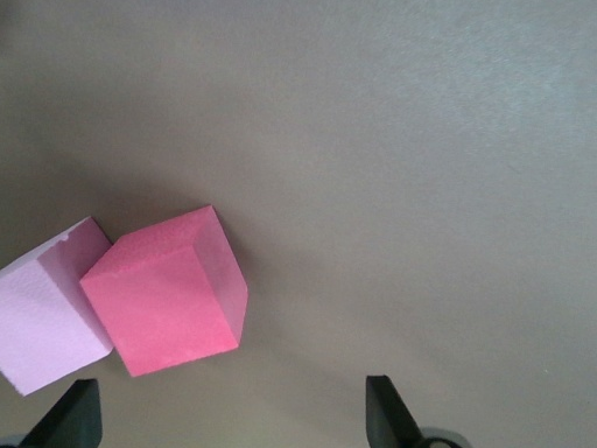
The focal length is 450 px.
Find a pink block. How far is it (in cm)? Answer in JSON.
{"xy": [166, 292], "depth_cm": 21.6}
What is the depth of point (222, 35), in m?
0.232
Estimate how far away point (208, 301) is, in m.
0.216
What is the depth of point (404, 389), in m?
0.294
